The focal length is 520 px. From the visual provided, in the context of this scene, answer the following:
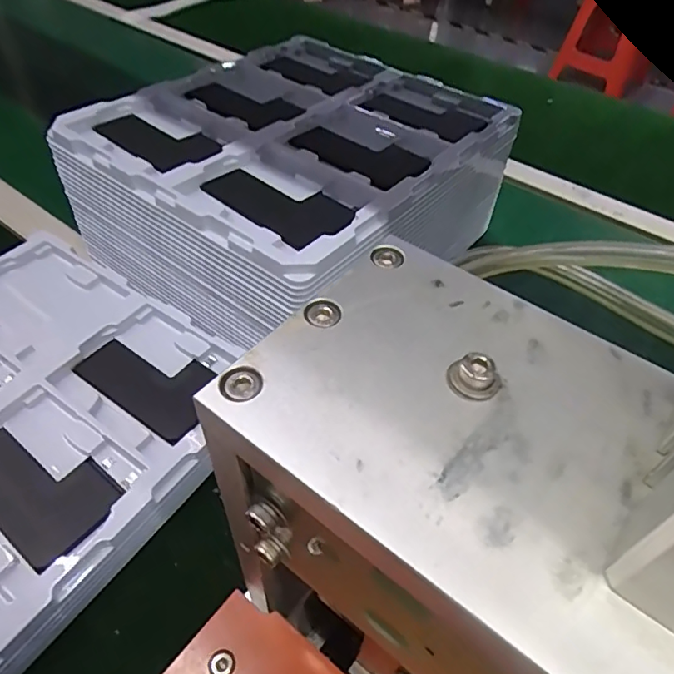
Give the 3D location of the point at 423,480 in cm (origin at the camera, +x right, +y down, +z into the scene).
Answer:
(1.8, 2.9, 10.6)

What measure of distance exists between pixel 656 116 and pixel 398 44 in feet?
1.303

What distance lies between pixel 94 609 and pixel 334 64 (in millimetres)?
526

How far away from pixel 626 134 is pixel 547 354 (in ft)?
2.590

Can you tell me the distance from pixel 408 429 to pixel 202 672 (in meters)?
0.150

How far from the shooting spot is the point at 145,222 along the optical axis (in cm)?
40.5

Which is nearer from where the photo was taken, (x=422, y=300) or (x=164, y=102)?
(x=422, y=300)

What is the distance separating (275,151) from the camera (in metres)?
0.430

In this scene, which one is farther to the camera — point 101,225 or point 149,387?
point 101,225

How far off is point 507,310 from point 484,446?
43mm

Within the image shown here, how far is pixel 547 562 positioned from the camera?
0.097 meters

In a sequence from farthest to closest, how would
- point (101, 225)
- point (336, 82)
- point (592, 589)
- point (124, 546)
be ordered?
point (336, 82)
point (101, 225)
point (124, 546)
point (592, 589)

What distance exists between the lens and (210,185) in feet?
1.296

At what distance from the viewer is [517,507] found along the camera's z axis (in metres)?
0.104

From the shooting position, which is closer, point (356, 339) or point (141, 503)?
point (356, 339)

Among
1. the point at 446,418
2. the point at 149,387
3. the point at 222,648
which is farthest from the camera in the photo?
the point at 149,387

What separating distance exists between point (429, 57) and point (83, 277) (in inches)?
25.08

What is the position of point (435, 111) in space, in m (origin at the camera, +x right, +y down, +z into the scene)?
(0.095, -0.218, 0.506)

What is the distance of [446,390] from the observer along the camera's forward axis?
12.2 centimetres

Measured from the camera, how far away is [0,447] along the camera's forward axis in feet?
1.153

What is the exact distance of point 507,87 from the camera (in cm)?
81.2

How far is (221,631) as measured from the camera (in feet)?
0.674

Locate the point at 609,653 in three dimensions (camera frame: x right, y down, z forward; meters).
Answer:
(0.046, 0.053, 0.088)
